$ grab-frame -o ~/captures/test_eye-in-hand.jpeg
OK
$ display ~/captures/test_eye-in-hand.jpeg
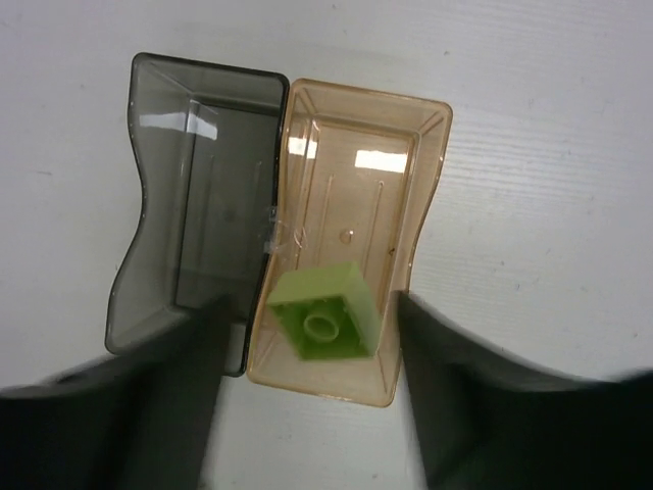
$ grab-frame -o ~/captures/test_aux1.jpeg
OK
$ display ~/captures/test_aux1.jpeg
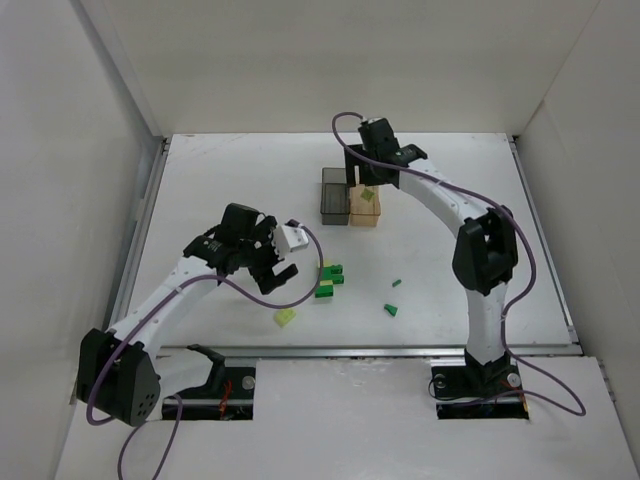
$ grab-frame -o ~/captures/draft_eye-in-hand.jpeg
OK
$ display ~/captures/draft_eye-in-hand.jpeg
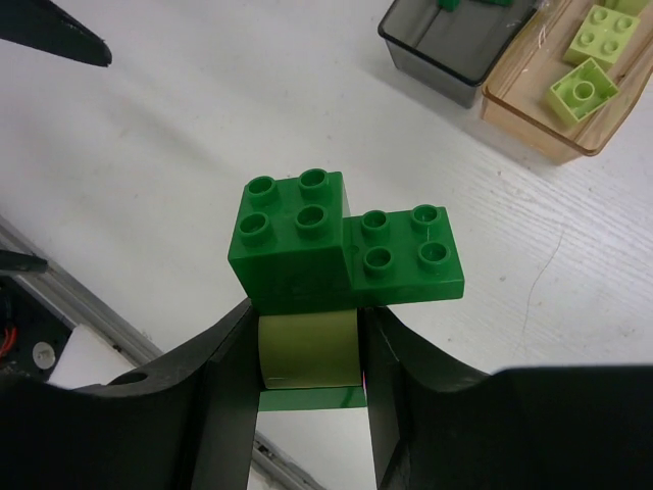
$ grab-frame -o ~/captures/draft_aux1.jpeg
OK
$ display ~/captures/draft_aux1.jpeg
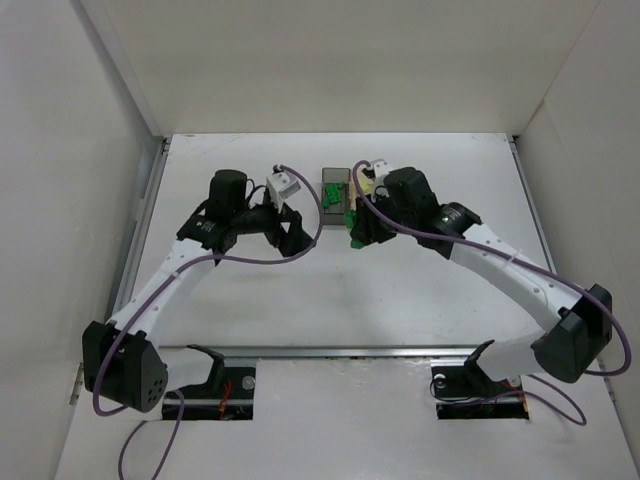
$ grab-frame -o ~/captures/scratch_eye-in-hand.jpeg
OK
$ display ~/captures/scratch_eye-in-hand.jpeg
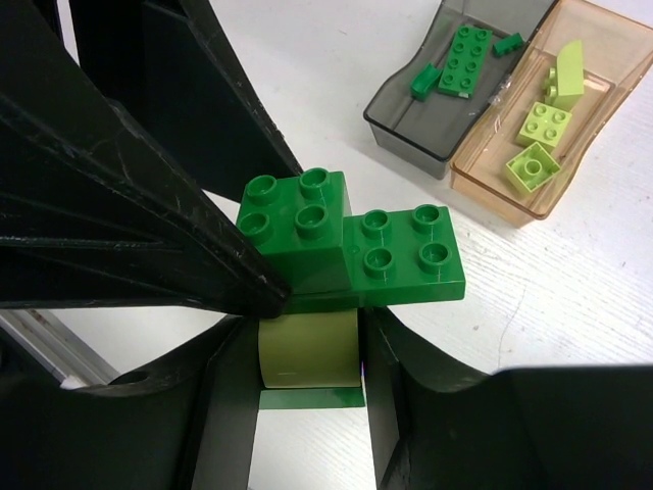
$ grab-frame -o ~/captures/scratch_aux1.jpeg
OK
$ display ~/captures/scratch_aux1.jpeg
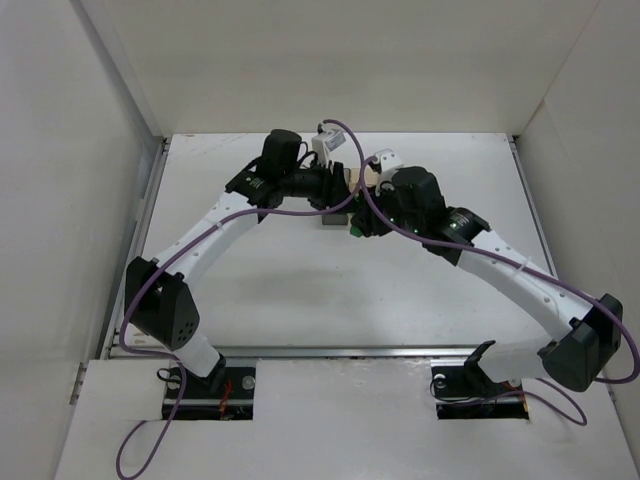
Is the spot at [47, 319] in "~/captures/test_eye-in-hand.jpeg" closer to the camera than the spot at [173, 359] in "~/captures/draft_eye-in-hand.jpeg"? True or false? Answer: False.
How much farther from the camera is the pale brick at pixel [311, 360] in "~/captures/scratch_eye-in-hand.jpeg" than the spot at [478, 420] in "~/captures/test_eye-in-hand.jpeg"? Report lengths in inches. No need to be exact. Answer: 2
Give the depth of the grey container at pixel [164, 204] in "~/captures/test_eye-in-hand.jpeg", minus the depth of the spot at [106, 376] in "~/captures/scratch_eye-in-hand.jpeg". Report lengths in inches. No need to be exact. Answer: -6
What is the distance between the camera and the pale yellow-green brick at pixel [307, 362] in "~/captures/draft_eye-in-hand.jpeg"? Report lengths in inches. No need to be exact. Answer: 5
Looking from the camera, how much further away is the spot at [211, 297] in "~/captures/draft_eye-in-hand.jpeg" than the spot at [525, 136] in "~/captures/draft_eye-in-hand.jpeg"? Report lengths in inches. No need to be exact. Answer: 4
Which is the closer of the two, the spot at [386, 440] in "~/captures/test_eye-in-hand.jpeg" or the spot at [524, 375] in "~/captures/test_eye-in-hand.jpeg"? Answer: spot at [524, 375] in "~/captures/test_eye-in-hand.jpeg"
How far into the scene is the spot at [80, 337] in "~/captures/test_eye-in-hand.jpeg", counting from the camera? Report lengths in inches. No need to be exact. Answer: 11
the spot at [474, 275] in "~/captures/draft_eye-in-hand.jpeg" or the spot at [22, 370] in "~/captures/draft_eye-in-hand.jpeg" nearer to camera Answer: spot at [474, 275] in "~/captures/draft_eye-in-hand.jpeg"
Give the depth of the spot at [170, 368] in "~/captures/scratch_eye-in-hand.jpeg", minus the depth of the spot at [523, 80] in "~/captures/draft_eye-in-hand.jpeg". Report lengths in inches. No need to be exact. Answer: -9
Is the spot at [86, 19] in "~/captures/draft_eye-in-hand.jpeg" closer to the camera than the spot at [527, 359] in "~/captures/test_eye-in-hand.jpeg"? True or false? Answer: False.
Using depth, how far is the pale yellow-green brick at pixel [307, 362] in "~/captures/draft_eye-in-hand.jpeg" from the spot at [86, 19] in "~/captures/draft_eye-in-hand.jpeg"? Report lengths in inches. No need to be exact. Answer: 18
